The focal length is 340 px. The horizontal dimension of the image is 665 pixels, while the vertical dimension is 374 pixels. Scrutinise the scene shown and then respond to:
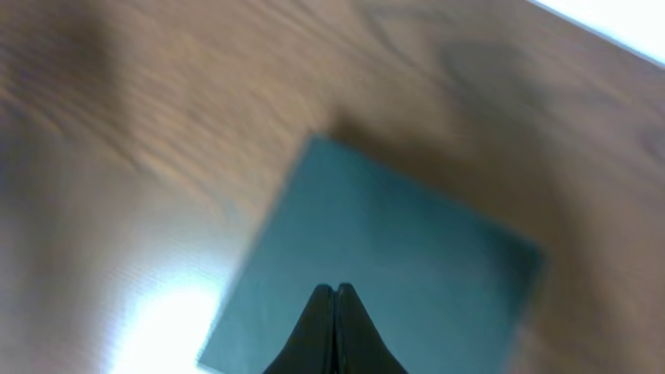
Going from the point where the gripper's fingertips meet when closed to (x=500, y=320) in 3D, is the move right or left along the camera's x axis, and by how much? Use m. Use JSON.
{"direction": "right", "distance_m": 0.126}

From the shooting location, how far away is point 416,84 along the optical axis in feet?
1.144

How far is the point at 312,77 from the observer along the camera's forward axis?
13.36 inches

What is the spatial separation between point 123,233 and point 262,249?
0.521 ft

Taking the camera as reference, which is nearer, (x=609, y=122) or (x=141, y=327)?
(x=141, y=327)

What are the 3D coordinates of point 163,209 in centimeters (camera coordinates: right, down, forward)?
(-15.4, 2.2, 31.2)

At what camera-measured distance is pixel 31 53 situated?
317mm

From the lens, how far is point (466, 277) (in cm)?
24.7

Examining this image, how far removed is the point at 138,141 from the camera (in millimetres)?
317

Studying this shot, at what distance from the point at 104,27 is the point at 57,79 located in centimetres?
6.7

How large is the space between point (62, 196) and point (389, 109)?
1.047 feet

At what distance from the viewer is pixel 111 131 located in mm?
316

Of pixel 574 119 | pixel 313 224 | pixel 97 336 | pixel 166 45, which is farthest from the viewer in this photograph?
pixel 574 119

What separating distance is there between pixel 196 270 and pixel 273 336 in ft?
0.386

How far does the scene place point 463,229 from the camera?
0.251m

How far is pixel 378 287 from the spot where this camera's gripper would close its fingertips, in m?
0.155

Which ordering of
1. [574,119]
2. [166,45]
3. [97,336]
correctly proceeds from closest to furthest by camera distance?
[97,336], [166,45], [574,119]

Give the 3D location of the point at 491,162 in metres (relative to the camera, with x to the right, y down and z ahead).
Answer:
(0.168, -0.024, 0.347)

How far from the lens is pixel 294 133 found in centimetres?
33.1

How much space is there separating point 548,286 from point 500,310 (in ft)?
0.433

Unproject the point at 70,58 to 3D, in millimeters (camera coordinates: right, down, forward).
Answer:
(-249, -122, 320)

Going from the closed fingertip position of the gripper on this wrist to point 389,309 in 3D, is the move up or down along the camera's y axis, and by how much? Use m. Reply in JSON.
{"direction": "down", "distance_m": 0.053}

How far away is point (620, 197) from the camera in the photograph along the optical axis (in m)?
0.356

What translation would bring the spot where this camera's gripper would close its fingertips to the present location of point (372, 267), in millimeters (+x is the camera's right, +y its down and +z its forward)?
(31, 24, 147)

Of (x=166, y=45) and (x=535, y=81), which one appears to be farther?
(x=535, y=81)

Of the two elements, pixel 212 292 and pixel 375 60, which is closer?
pixel 212 292

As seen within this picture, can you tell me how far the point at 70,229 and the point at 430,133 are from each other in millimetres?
354
